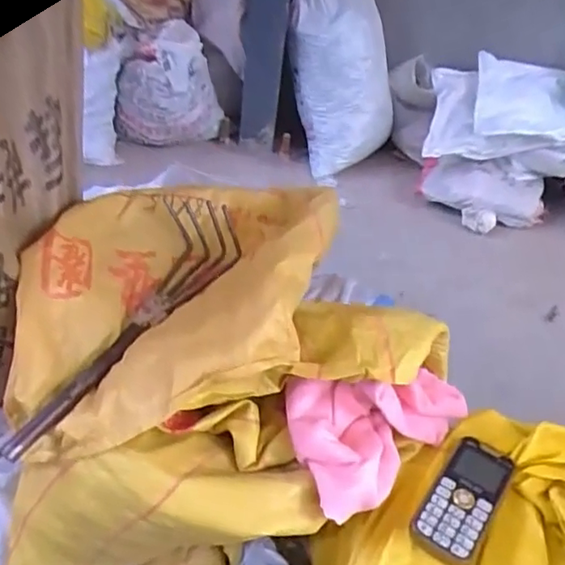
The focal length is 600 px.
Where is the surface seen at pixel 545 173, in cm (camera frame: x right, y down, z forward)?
(84.0, -34.8, 192.6)

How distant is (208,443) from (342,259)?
126.8cm

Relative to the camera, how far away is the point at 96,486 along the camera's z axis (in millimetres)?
518

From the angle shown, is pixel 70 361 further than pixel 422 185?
No

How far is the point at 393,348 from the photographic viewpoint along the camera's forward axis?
0.56 meters

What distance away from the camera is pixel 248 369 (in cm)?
49.8

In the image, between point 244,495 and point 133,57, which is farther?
point 133,57

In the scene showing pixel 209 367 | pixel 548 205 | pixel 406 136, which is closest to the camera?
pixel 209 367

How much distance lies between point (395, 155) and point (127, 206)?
162.9cm

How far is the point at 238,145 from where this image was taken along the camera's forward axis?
6.593 feet

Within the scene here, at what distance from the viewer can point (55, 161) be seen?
0.62m

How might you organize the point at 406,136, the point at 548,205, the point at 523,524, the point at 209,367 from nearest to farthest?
the point at 209,367
the point at 523,524
the point at 548,205
the point at 406,136

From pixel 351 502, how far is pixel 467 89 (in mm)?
1933

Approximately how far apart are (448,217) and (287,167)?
55.3 cm

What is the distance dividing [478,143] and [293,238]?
146.7cm

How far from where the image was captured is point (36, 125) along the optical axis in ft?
2.03

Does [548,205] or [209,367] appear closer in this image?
[209,367]

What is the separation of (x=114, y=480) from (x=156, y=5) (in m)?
1.53

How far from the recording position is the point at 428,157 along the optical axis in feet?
6.38

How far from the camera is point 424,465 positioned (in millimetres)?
584

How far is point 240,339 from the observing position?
501mm

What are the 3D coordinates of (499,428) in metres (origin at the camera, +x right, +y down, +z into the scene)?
(0.223, 0.150, 0.618)

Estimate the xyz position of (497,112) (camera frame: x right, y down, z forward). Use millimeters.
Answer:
(734, -579, 2057)
